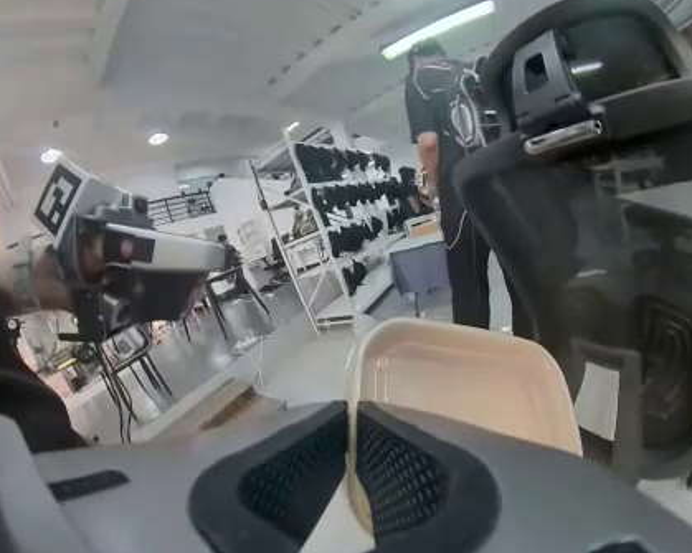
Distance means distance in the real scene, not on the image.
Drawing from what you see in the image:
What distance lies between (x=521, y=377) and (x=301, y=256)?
2752 mm

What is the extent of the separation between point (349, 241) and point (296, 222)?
62.8 cm

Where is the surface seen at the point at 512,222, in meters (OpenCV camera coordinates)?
(0.287, -0.096, 0.377)

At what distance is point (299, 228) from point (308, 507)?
2.593m

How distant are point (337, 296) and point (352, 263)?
794 millimetres

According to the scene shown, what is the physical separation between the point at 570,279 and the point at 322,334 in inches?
97.71

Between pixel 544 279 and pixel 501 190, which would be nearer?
pixel 501 190

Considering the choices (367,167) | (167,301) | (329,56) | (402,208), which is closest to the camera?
(167,301)

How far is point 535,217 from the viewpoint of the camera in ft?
1.078

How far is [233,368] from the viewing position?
1958 mm

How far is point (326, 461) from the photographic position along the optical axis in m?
0.086

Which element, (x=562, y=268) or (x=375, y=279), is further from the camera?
(x=375, y=279)

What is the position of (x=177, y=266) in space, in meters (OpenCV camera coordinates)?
(-0.134, -0.008, 0.179)

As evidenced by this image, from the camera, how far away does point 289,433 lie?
7.5 centimetres

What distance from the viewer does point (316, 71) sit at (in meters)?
2.341

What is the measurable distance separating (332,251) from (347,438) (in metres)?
2.209

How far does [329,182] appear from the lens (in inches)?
96.02

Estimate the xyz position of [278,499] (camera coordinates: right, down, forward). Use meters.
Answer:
(-0.022, 0.071, 0.062)

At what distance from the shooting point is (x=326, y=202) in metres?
2.343

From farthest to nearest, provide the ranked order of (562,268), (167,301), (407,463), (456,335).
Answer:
(562,268), (167,301), (456,335), (407,463)

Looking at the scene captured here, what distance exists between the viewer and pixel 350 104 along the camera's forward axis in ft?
12.048

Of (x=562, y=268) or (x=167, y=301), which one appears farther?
(x=562, y=268)

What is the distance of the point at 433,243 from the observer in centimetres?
185.9
